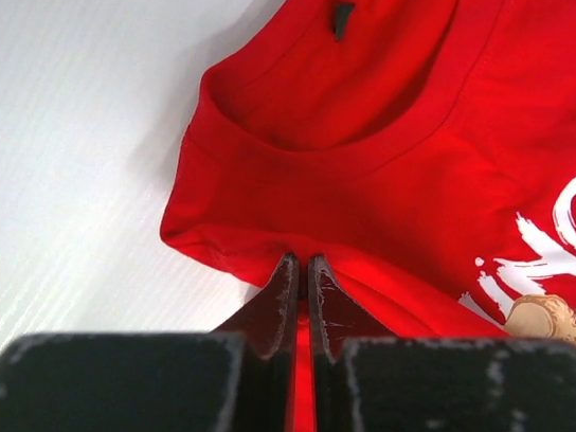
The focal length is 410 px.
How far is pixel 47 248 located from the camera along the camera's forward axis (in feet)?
0.727

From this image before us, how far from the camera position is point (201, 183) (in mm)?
202

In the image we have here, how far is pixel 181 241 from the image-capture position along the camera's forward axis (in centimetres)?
20.5

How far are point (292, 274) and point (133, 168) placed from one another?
12.3cm

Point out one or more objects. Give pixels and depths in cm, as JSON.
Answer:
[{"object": "collar", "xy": [317, 119], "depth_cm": 19.9}]

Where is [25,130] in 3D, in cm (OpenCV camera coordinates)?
(-12.4, -4.0, 20.2)

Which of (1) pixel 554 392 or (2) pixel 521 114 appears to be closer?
(1) pixel 554 392

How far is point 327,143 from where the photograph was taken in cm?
20.3

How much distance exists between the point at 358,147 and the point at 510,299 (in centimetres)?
13.2

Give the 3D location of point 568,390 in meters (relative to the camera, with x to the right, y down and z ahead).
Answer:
(0.022, 0.014, 0.031)

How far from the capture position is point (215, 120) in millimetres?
190

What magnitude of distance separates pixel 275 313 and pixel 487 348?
63 millimetres

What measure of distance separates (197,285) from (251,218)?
0.051 metres

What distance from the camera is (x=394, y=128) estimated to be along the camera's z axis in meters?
0.199

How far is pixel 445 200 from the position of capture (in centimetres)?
21.6

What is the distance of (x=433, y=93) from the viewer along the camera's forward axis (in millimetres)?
194

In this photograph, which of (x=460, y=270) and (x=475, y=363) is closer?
(x=475, y=363)

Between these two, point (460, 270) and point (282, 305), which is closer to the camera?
point (282, 305)
